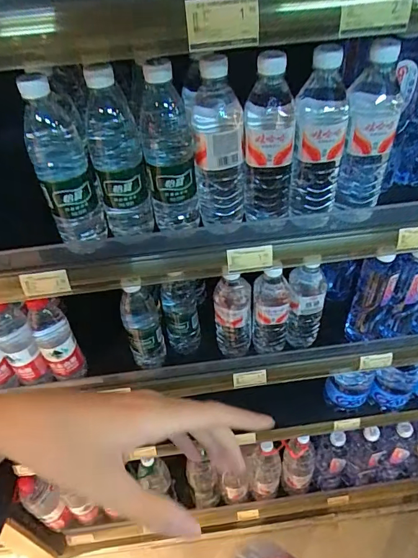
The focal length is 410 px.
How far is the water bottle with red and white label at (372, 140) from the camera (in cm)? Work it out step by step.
Endpoints: (382, 38), (361, 222)
True size: about 23.9 cm
Apparent size = sqrt((382 - 361)^2 + (222 - 38)^2) = 185 px
Distance = focal length * true size / apparent size = 410 * 23.9 / 185 = 53.0 cm
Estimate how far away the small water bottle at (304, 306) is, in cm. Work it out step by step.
Endpoints: (308, 263), (306, 348)
True size: about 15.9 cm
Apparent size = sqrt((308 - 306)^2 + (348 - 263)^2) = 85 px
Distance = focal length * true size / apparent size = 410 * 15.9 / 85 = 76.7 cm
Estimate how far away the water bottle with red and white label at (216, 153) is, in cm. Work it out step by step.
Endpoints: (218, 54), (216, 229)
True size: about 22.9 cm
Apparent size = sqrt((218 - 216)^2 + (229 - 54)^2) = 175 px
Distance = focal length * true size / apparent size = 410 * 22.9 / 175 = 53.7 cm
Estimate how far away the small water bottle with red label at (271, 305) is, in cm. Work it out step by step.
Endpoints: (272, 267), (270, 353)
True size: about 15.7 cm
Apparent size = sqrt((272 - 270)^2 + (353 - 267)^2) = 86 px
Distance = focal length * true size / apparent size = 410 * 15.7 / 86 = 74.8 cm
